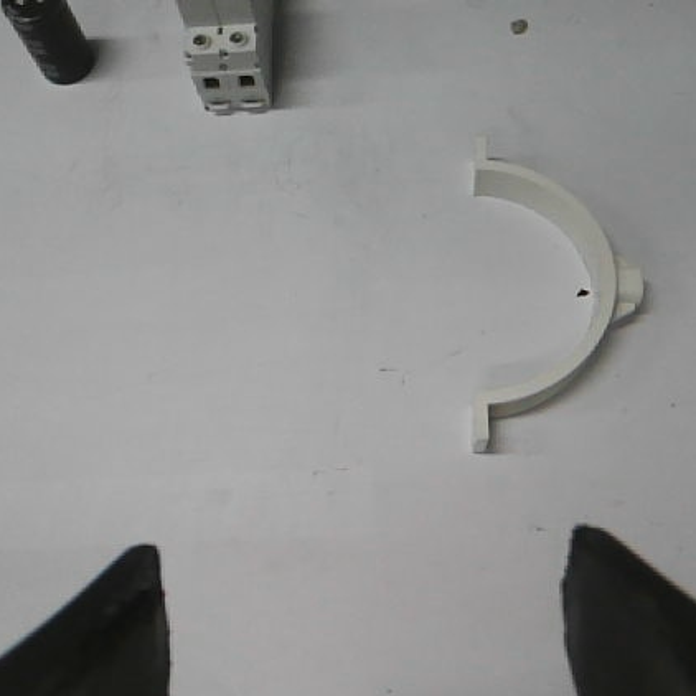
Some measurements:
[request] Left/right offset of the cylinder with respect to the end effector?
[reply] 16.0cm left.
[request] how far forward along the approach axis is the cylinder relative to the finger tips
[reply] 34.0cm.
